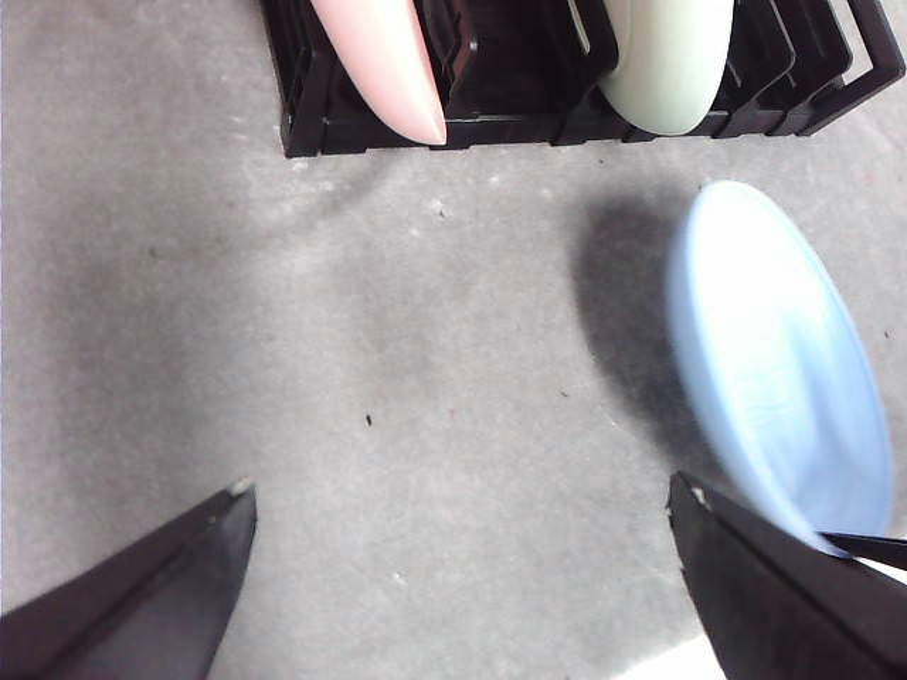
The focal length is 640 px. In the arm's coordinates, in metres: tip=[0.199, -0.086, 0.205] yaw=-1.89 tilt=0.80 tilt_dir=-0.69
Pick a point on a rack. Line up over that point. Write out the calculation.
Rack: at (496, 119)
Going straight down, the gripper lands at: (322, 553)
Error right in the picture ≈ 0.076 m
Error up in the picture ≈ 0.230 m
Picture right, in the arm's axes = (cos(yaw), sin(yaw)) = (cos(-1.89), sin(-1.89)) = (-0.314, -0.949)
Picture up, in the arm's axes = (-sin(yaw), cos(yaw)) = (0.949, -0.314)
Move = error right × picture right + error up × picture up = 0.076 × (-0.314, -0.949) + 0.230 × (0.949, -0.314) = (0.194, -0.144) m
Target = tip + move = (0.199, -0.086) + (0.194, -0.144) = (0.393, -0.230) m
Length of the move = √(0.194² + (-0.144)²) = 0.242 m
Already lined up (within 0.02 m)? 0.242 ≥ 0.02, so no
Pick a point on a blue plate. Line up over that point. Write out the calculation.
Blue plate: at (773, 369)
Going straight down, the gripper lands at: (322, 553)
Error right in the picture ≈ 0.261 m
Error up in the picture ≈ 0.108 m
Picture right, in the arm's axes = (cos(yaw), sin(yaw)) = (cos(-1.89), sin(-1.89)) = (-0.314, -0.949)
Picture up, in the arm's axes = (-sin(yaw), cos(yaw)) = (0.949, -0.314)
Move = error right × picture right + error up × picture up = 0.261 × (-0.314, -0.949) + 0.108 × (0.949, -0.314) = (0.021, -0.282) m
Target = tip + move = (0.199, -0.086) + (0.021, -0.282) = (0.220, -0.368) m
Length of the move = √(0.021² + (-0.282)²) = 0.283 m
Already lined up (within 0.02 m)? 0.283 ≥ 0.02, so no
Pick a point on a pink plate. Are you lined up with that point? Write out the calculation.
Pink plate: at (384, 64)
Going straight down, the gripper lands at: (322, 553)
Error right in the picture ≈ -0.006 m, after correcting for the viewing angle (in raw pixels, the point is right of the landing spot)
Error up in the picture ≈ 0.165 m
Picture right, in the arm's axes = (cos(yaw), sin(yaw)) = (cos(-1.89), sin(-1.89)) = (-0.314, -0.949)
Picture up, in the arm's axes = (-sin(yaw), cos(yaw)) = (0.949, -0.314)
Move = error right × picture right + error up × picture up = -0.006 × (-0.314, -0.949) + 0.165 × (0.949, -0.314) = (0.158, -0.046) m
Target = tip + move = (0.199, -0.086) + (0.158, -0.046) = (0.357, -0.132) m
Length of the move = √(0.158² + (-0.046)²) = 0.165 m
Lined up (within 0.02 m)? 0.165 ≥ 0.02, so no
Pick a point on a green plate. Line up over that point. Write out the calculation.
Green plate: at (666, 64)
Going straight down, the gripper lands at: (322, 553)
Error right in the picture ≈ 0.122 m
Error up in the picture ≈ 0.205 m
Picture right, in the arm's axes = (cos(yaw), sin(yaw)) = (cos(-1.89), sin(-1.89)) = (-0.314, -0.949)
Picture up, in the arm's axes = (-sin(yaw), cos(yaw)) = (0.949, -0.314)
Move = error right × picture right + error up × picture up = 0.122 × (-0.314, -0.949) + 0.205 × (0.949, -0.314) = (0.156, -0.180) m
Target = tip + move = (0.199, -0.086) + (0.156, -0.180) = (0.355, -0.266) m
Length of the move = √(0.156² + (-0.180)²) = 0.238 m
Already lined up (within 0.02 m)? 0.238 ≥ 0.02, so no
